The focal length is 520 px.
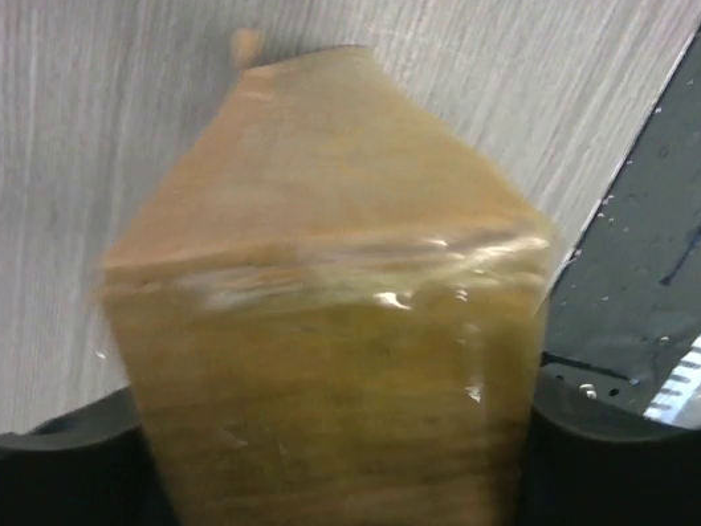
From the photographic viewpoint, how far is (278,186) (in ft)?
0.23

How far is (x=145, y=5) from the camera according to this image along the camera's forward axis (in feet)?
0.67

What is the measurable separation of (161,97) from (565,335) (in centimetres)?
24.1

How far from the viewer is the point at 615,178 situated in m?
0.26

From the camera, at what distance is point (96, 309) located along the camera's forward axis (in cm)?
25.8

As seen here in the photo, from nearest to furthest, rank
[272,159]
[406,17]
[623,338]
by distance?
[272,159], [406,17], [623,338]

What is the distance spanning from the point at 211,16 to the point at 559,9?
145mm

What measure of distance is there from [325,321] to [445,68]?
194 mm

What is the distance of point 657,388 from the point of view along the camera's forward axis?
31.3 cm

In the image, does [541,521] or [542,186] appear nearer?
[541,521]

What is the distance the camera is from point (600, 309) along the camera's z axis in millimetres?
285

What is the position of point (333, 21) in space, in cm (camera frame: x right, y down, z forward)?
(-0.7, -9.8, 21.1)

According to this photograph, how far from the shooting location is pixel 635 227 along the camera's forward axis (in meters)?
0.27

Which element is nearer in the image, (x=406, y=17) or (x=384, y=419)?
(x=384, y=419)

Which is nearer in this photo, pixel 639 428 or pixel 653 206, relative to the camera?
pixel 639 428

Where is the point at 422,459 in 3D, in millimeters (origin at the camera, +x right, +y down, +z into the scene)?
(9, 26, 68)

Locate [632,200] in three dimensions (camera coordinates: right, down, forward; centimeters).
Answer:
(14.4, -3.2, 26.0)

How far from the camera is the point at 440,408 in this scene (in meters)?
0.06

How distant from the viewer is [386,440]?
66mm

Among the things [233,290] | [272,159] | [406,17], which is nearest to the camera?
[233,290]

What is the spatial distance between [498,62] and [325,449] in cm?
20.5

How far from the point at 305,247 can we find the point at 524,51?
0.21 m
